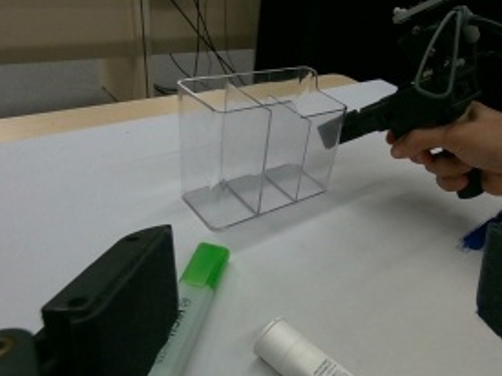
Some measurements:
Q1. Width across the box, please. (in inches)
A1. 5.2 inches.

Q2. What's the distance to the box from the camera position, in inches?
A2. 10.9 inches.

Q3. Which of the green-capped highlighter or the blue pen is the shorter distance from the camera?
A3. The green-capped highlighter.

